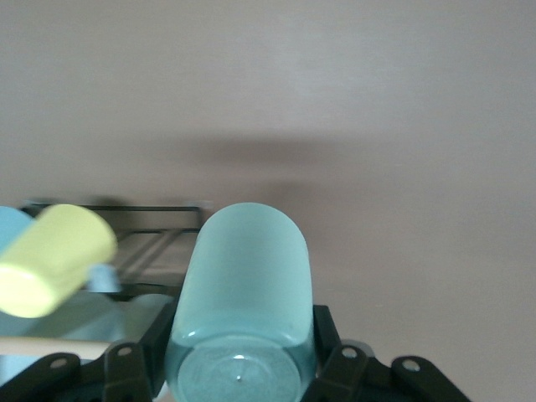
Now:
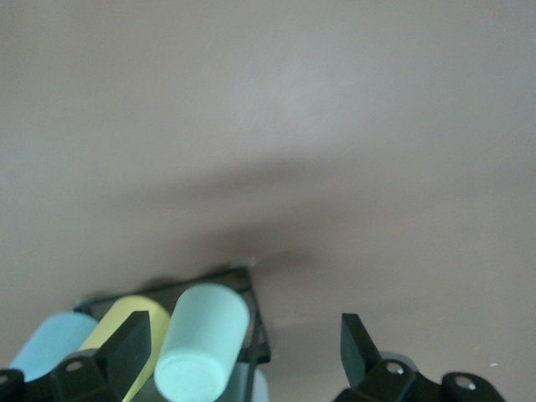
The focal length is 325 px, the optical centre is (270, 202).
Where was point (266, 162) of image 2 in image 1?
[243, 106]
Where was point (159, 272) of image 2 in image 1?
[113, 194]
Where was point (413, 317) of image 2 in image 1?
[352, 298]
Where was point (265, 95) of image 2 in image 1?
[257, 34]
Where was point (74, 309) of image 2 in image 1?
[21, 207]
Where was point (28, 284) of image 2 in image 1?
out of view
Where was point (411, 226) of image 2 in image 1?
[373, 209]
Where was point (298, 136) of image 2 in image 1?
[282, 88]
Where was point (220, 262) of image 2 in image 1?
[176, 198]
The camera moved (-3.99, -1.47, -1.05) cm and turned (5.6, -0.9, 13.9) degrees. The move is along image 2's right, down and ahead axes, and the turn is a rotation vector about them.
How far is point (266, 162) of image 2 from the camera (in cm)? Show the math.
Same point in image 1: (243, 106)
Lens distortion: small
With the camera's turn undone = (243, 106) rotated by (-5.6, 0.9, -13.9) degrees = (231, 148)
Disparity in x = 231 - 266 = -35 px
Pixels from centre = 231 - 270 = -39 px
Depth = (focal length * move right - pixels from centre * move ahead) / disparity = (325 * (-3.99) - (-39) * (-1.05)) / (-35) = (-1296.75 - 40.95) / (-35) = -1337.7 / (-35) = 38.2 cm
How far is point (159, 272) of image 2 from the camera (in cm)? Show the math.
Same point in image 1: (113, 194)
Lens distortion: small
With the camera's turn undone = (113, 194) rotated by (-5.6, 0.9, -13.9) degrees = (124, 263)
Disparity in x = 124 - 159 = -35 px
Pixels from centre = 124 - 270 = -146 px
Depth = (focal length * move right - pixels from centre * move ahead) / disparity = (325 * (-3.99) - (-146) * (-1.05)) / (-35) = (-1296.75 - 153.3) / (-35) = -1450.05 / (-35) = 41.4 cm
